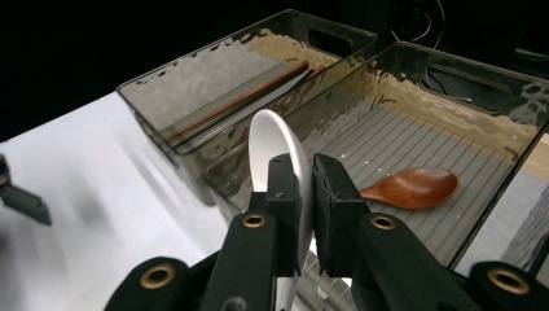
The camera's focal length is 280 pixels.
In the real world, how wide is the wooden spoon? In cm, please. 3.6
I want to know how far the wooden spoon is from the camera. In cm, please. 23.9
